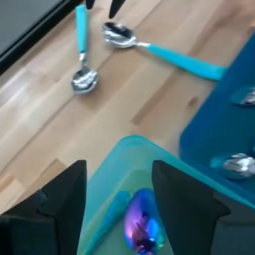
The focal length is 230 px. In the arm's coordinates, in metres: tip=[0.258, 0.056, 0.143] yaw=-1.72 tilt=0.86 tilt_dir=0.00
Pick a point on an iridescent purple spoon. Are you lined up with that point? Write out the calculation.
Iridescent purple spoon: at (143, 223)
Where the gripper would land, going straight down: (132, 213)
Gap right in the image ≈ 0.009 m
Gap up in the image ≈ -0.010 m
Image right, in the arm's axes = (cos(yaw), sin(yaw)) = (cos(-1.72), sin(-1.72)) = (-0.149, -0.989)
Image up, in the arm's axes = (-sin(yaw), cos(yaw)) = (0.989, -0.149)
Move = gap right × image right + gap up × image up = 0.009 × (-0.149, -0.989) + (-0.010) × (0.989, -0.149) = (-0.011, -0.007) m
Target = tip + move = (0.258, 0.056) + (-0.011, -0.007) = (0.247, 0.049) m
Distance to move = √((-0.011)² + (-0.007)²) = 0.013 m
Lined up (within 0.02 m)? 0.013 < 0.02, so yes
